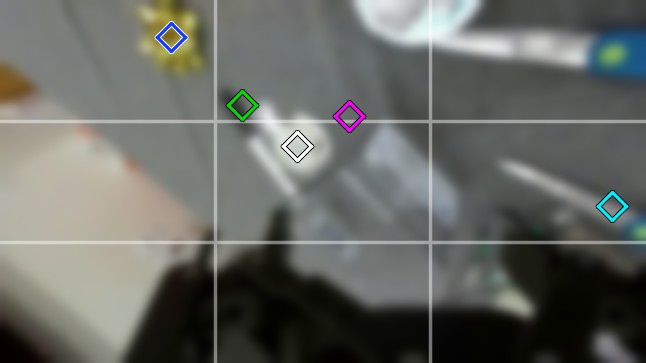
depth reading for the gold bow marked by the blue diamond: 0.32 m
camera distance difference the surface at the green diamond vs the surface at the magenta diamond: 0.06 m
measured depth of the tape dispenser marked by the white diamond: 0.34 m
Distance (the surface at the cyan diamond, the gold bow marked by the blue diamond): 0.35 m
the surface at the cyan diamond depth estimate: 0.23 m
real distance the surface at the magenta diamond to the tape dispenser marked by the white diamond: 0.06 m
